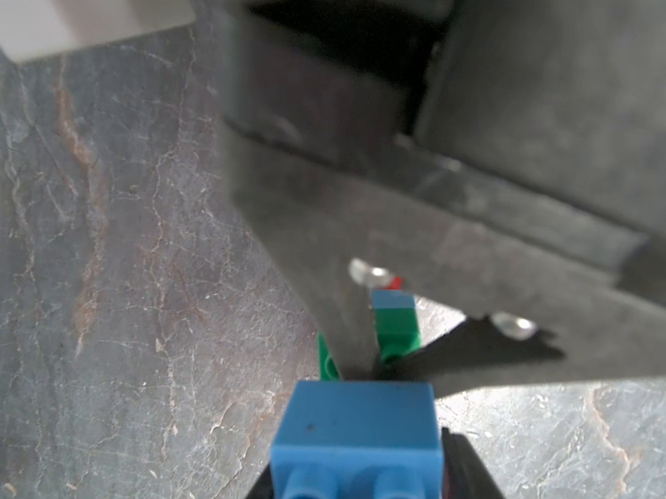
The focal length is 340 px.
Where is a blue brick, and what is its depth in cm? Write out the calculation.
Position in the image: (357, 451)
Opposite edges: (272, 479), (441, 479)
Span in the image = 441 - 272 = 169 px
Physical span: about 3.4 cm
Distance = focal length * physical span / span in the image = 340 * 3.4 / 169 = 6.8 cm
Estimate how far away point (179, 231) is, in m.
0.156
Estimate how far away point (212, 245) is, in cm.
15.6
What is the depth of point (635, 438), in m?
0.168
